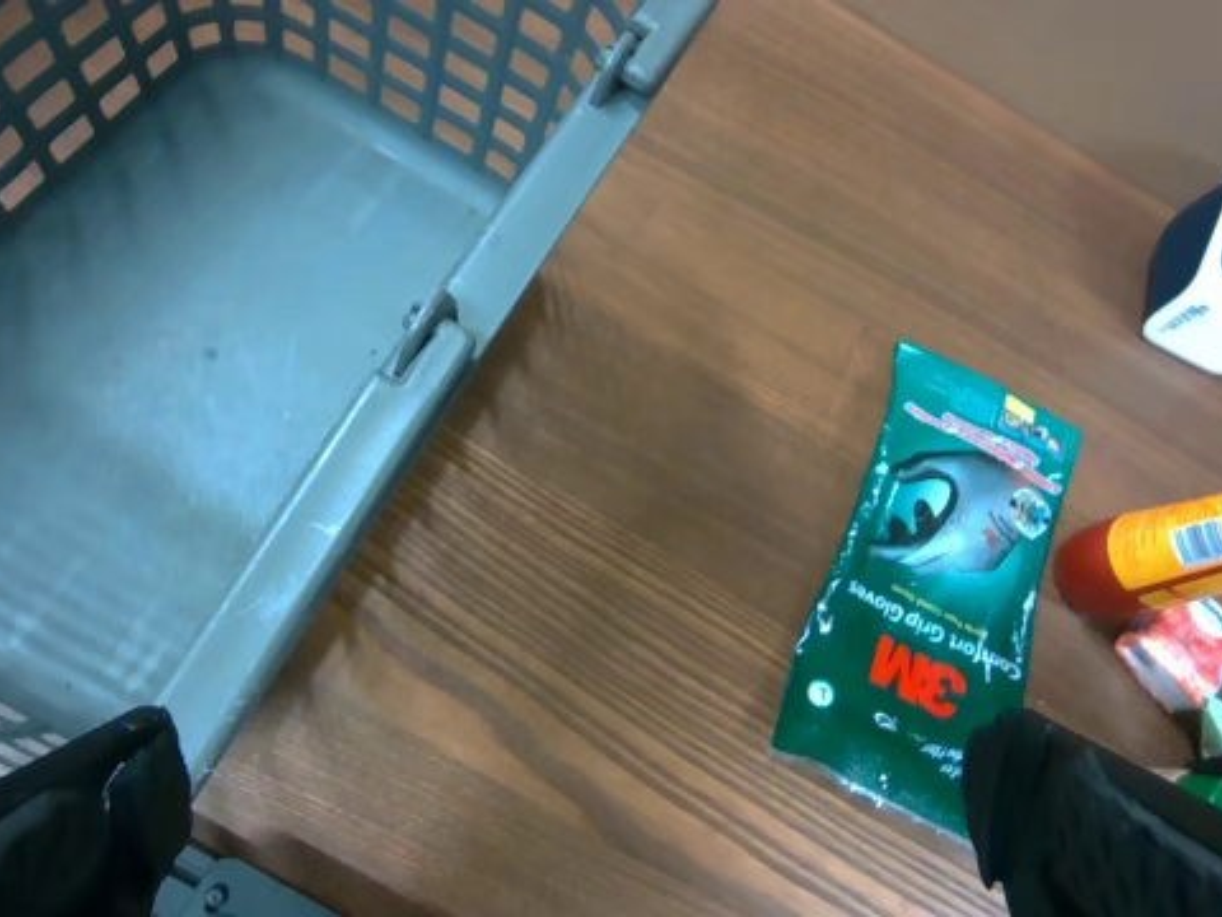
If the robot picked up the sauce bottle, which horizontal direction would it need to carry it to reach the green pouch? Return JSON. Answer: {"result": "left"}
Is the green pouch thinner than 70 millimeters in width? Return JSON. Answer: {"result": false}
